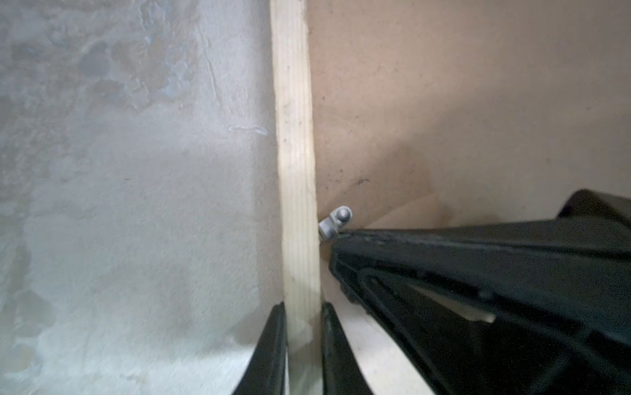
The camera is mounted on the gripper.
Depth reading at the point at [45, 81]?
8.1 cm.
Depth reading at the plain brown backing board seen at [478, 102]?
9.1 cm.
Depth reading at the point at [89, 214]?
8.4 cm.
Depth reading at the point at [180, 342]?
9.0 cm.
